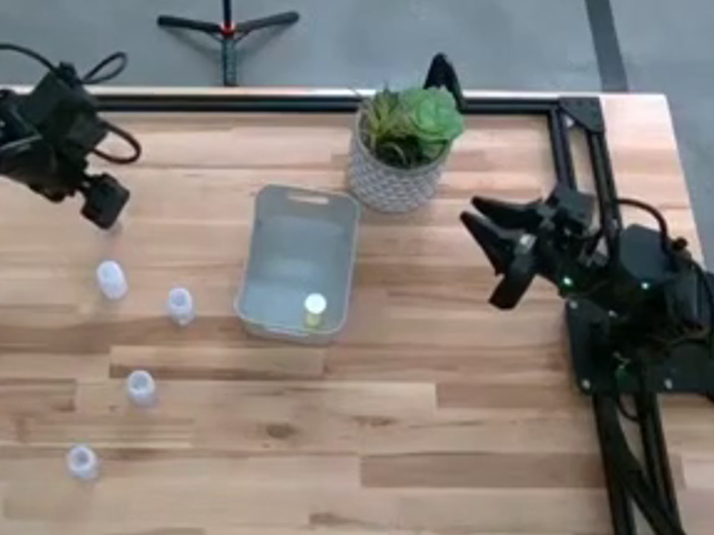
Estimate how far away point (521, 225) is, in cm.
93.1
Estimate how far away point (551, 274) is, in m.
0.885
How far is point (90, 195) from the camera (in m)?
0.944
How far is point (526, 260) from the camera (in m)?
0.844
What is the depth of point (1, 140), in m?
0.804
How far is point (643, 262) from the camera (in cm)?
78.4
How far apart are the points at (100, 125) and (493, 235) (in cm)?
47.5
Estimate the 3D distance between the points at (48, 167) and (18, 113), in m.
0.081
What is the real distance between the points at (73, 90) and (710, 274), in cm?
71.8
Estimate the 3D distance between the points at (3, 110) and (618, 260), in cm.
65.8
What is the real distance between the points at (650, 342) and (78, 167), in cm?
69.9
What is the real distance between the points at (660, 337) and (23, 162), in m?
0.739
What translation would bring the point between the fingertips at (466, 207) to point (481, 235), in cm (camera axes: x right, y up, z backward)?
1.1, -3.2, 2.4
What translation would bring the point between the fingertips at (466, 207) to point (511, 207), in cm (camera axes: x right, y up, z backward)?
5.0, 0.0, 0.9
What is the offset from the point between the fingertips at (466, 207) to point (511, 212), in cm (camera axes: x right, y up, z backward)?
5.1, -0.6, 0.6
